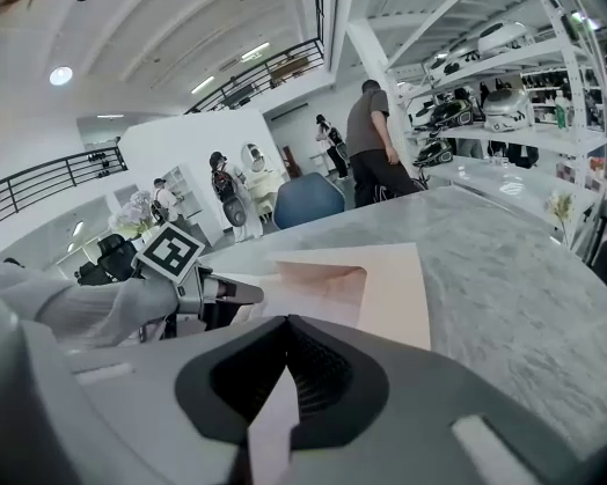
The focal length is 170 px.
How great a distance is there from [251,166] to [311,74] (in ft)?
9.489

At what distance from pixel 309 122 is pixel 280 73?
5.110ft

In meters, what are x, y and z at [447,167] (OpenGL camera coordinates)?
(1.600, 0.795, -1.545)

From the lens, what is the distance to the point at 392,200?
0.475 m

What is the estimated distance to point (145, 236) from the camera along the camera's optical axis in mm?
438

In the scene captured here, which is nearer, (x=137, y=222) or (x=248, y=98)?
(x=137, y=222)

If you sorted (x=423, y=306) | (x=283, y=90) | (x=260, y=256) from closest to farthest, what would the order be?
(x=423, y=306) → (x=260, y=256) → (x=283, y=90)

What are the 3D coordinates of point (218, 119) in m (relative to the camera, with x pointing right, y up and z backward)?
(-1.622, 2.377, -2.709)

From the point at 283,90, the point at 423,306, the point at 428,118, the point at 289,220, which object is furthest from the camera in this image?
the point at 283,90

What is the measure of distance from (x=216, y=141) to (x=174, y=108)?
4.939m

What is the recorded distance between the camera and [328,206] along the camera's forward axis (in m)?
1.018

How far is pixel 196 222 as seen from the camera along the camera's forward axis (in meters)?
3.458

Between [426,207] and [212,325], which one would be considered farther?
[426,207]

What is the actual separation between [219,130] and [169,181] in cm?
168.3

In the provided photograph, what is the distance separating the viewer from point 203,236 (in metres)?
3.554

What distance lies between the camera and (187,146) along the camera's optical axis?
2930 millimetres

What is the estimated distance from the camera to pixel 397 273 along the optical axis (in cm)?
18.3

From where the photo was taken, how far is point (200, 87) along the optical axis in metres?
4.913

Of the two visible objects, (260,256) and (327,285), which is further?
(260,256)

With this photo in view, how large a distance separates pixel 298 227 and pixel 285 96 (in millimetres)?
4640

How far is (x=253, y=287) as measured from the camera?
0.237 metres

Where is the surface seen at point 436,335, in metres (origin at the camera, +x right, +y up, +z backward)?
(0.144, -0.101, -0.156)

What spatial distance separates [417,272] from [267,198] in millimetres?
3241
